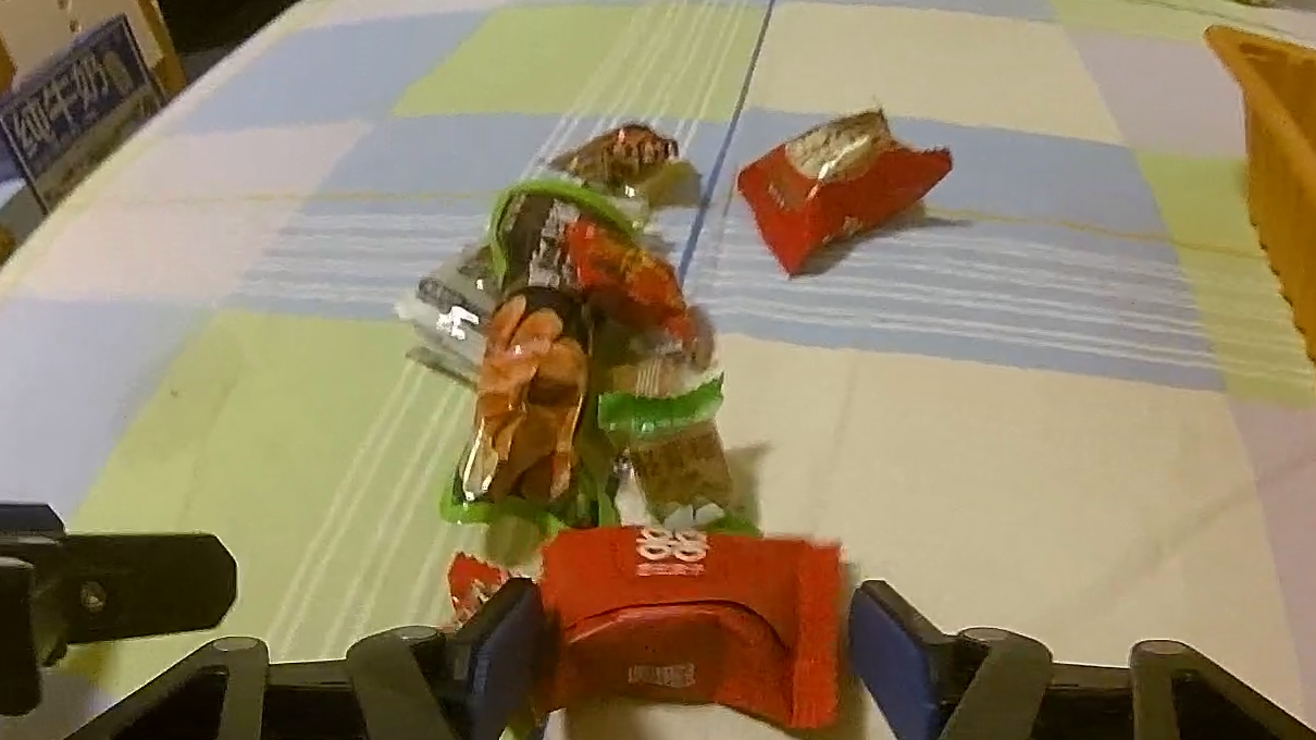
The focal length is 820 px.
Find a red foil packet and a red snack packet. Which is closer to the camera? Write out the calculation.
Red foil packet: pixel (834, 188), depth ≈ 25.1 cm
Red snack packet: pixel (693, 629), depth ≈ 14.9 cm
Compare the depths: 14.9 < 25.1
Answer: red snack packet
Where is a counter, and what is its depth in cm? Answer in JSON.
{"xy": [970, 324], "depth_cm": 23.5}
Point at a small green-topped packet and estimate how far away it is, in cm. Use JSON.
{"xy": [677, 433], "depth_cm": 18.7}
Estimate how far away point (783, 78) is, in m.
0.363
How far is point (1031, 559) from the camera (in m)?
0.178
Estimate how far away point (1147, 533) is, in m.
0.177
